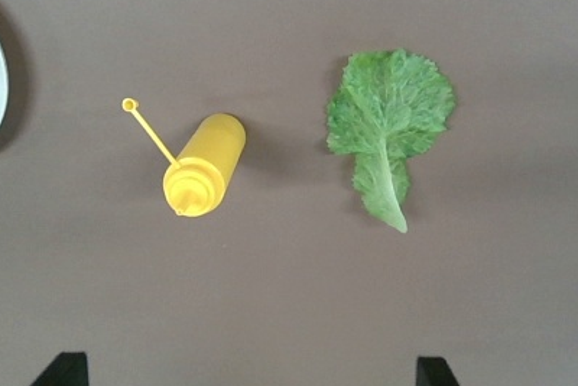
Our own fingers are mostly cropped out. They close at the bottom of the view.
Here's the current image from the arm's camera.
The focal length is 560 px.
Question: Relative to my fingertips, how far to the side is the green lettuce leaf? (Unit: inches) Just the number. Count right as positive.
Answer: +4.0

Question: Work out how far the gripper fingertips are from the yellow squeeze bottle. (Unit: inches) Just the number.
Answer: 10.3

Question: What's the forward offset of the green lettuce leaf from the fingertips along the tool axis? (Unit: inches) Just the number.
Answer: 14.4

